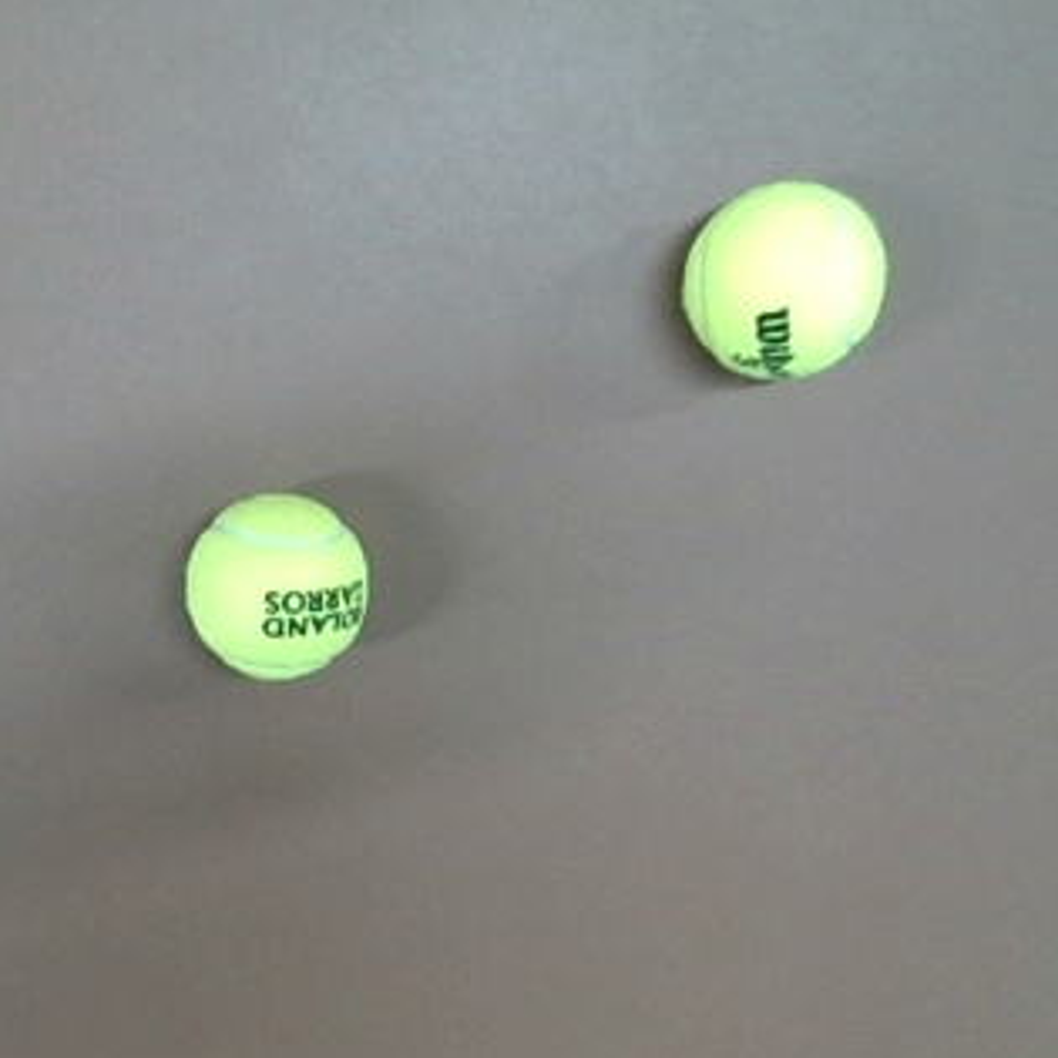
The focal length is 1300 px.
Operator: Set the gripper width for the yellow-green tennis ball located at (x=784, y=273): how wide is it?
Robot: About 0.067 m.
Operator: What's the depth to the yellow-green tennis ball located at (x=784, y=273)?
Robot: About 0.432 m.
